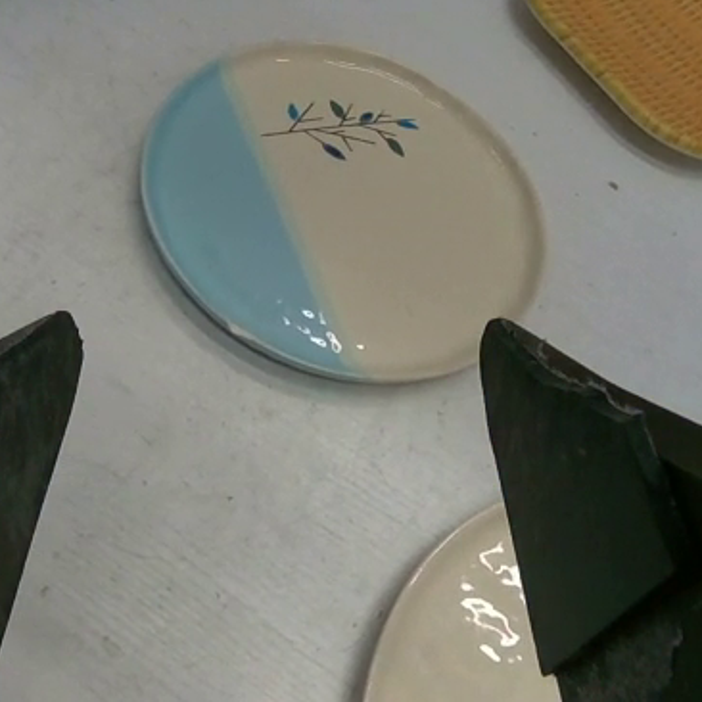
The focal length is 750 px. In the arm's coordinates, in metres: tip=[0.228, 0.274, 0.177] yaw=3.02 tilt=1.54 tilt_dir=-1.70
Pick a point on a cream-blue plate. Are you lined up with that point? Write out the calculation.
Cream-blue plate: pixel (348, 204)
Where the gripper would land, going straight down: (192, 554)
Gap right in the image ~ 0.060 m
Gap up in the image ~ 0.171 m
Image right, in the arm's axes = (cos(yaw), sin(yaw)) = (cos(3.02), sin(3.02)) = (-0.993, 0.121)
Image up, in the arm's axes = (-sin(yaw), cos(yaw)) = (-0.121, -0.993)
Move = gap right * image right + gap up * image up = 0.060 * (-0.993, 0.121) + 0.171 * (-0.121, -0.993) = (-0.080, -0.163) m
New position = tip + move = (0.228, 0.274) + (-0.080, -0.163) = (0.148, 0.111) m
Distance to move = sqrt((-0.080)**2 + (-0.163)**2) = 0.182 m
Lined up (within 0.02 m)? 0.182 >= 0.02, so no
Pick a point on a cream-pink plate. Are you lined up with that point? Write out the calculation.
Cream-pink plate: pixel (463, 626)
Where the gripper would land, going straight down: (192, 554)
Gap right in the image ~ 0.102 m
Gap up in the image ~ -0.020 m
Image right, in the arm's axes = (cos(yaw), sin(yaw)) = (cos(3.02), sin(3.02)) = (-0.993, 0.121)
Image up, in the arm's axes = (-sin(yaw), cos(yaw)) = (-0.121, -0.993)
Move = gap right * image right + gap up * image up = 0.102 * (-0.993, 0.121) + (-0.020) * (-0.121, -0.993) = (-0.099, 0.032) m
New position = tip + move = (0.228, 0.274) + (-0.099, 0.032) = (0.129, 0.306) m
Distance to move = sqrt((-0.099)**2 + 0.032**2) = 0.104 m
Lined up (within 0.02 m)? 0.104 >= 0.02, so no
